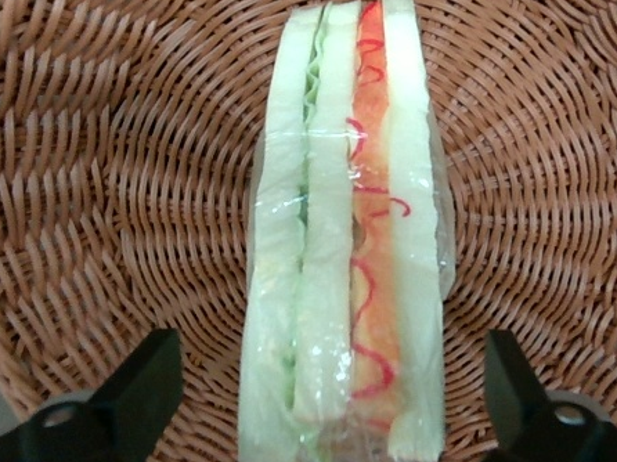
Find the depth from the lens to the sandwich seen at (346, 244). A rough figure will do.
The estimated depth of the sandwich seen at (346, 244) from the camera is 14 centimetres.
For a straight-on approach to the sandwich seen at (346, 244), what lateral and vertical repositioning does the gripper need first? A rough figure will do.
Before approaching the sandwich seen at (346, 244), the arm must first move 0 centimetres to the right and 4 centimetres up.
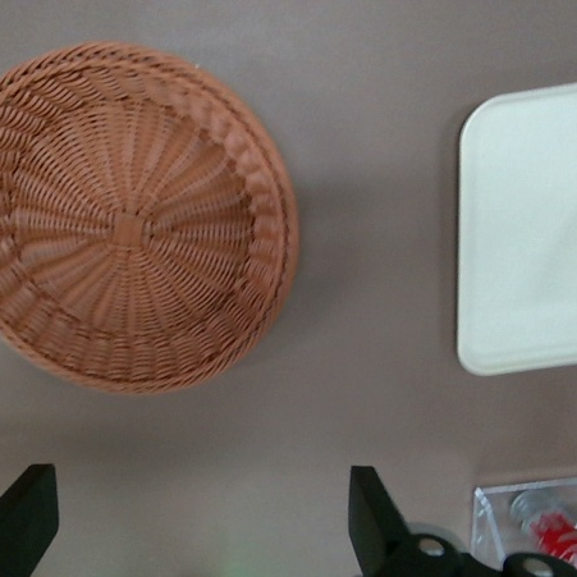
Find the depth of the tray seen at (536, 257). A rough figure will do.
The estimated depth of the tray seen at (536, 257) from the camera is 47 centimetres.
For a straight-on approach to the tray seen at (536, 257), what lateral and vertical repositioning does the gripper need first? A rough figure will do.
Before approaching the tray seen at (536, 257), the arm must first move 29 centimetres to the right and 5 centimetres up.
